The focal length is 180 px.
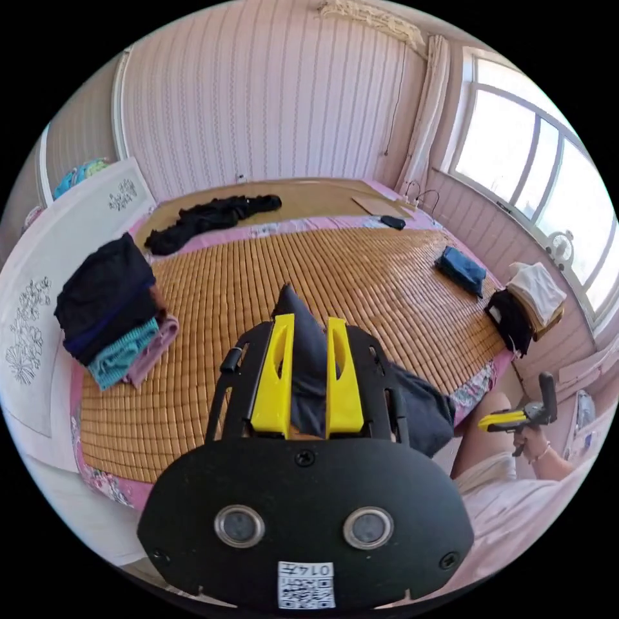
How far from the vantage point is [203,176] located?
1.223 m

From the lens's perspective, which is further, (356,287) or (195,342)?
(356,287)

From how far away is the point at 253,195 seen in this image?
3.858ft

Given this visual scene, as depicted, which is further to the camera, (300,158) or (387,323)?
(300,158)

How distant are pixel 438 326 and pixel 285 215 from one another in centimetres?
98.2

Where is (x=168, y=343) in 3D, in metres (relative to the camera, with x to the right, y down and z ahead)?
(-0.434, 0.085, 0.448)

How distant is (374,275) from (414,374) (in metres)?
0.418

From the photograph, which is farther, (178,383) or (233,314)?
(233,314)

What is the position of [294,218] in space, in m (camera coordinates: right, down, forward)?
(-0.095, -0.554, 0.950)

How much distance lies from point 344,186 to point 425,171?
1127 mm

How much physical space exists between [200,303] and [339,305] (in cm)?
47.6

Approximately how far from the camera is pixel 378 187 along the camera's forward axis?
1.549 metres

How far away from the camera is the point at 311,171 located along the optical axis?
5.037 feet

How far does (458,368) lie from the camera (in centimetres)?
48.2

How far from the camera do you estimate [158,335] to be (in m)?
0.426

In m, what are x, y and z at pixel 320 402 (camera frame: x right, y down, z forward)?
(0.022, 0.207, 0.404)

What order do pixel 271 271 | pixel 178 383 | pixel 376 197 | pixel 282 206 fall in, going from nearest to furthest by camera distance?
pixel 178 383
pixel 271 271
pixel 282 206
pixel 376 197

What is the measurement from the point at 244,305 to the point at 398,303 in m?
0.546

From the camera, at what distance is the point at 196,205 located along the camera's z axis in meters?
0.889

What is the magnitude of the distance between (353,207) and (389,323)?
0.957m

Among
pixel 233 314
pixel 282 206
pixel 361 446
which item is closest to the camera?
pixel 361 446

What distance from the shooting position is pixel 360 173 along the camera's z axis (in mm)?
1663

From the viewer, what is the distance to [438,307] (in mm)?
636
